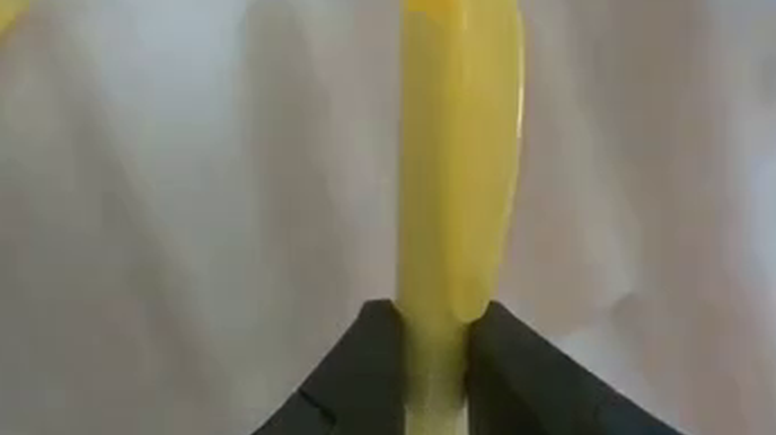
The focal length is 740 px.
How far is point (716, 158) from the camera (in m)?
0.164
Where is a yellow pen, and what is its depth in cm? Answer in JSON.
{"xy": [456, 111], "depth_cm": 9.4}
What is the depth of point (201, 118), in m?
0.115
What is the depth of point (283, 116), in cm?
12.0
